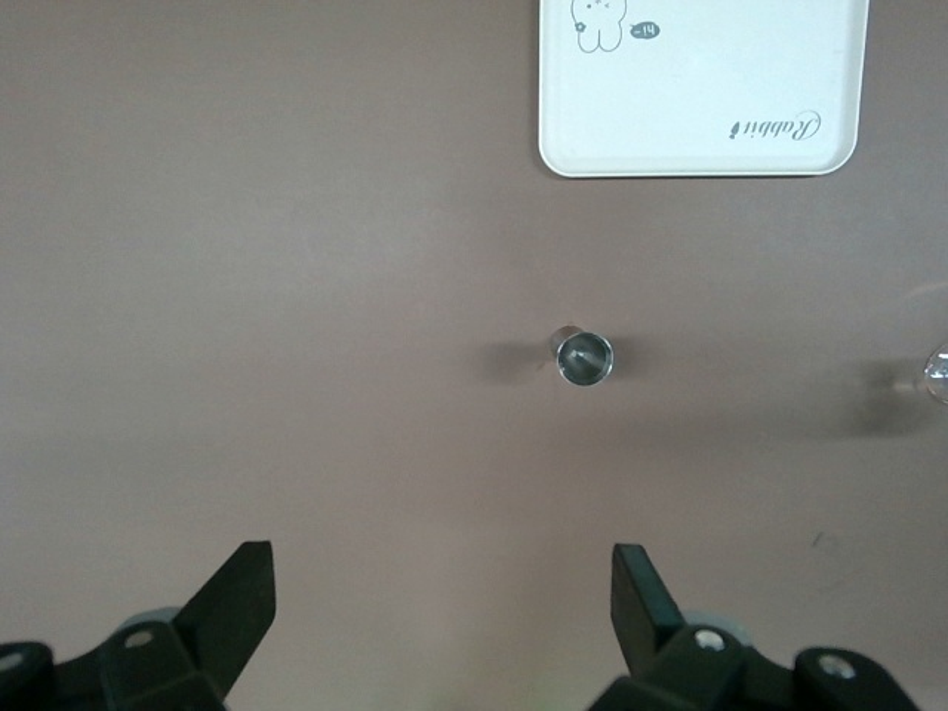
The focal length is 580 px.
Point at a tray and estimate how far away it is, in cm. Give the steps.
Pixel: (702, 85)
Opposite edges: (539, 88), (861, 88)
Size in pixels = 861 - 539 = 322 px
Actual size ≈ 31.2 cm
Distance from the camera = focal length × actual size / size in pixels = 580 × 31.2 / 322 = 56.2 cm
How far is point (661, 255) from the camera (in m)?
0.590
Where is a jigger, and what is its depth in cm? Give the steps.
Pixel: (582, 359)
Opposite edges: (553, 356), (612, 356)
Size in pixels = 612 - 553 = 59 px
Actual size ≈ 5.1 cm
Distance from the camera = focal length × actual size / size in pixels = 580 × 5.1 / 59 = 50.1 cm
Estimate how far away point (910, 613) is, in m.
0.628
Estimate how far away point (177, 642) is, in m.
0.105
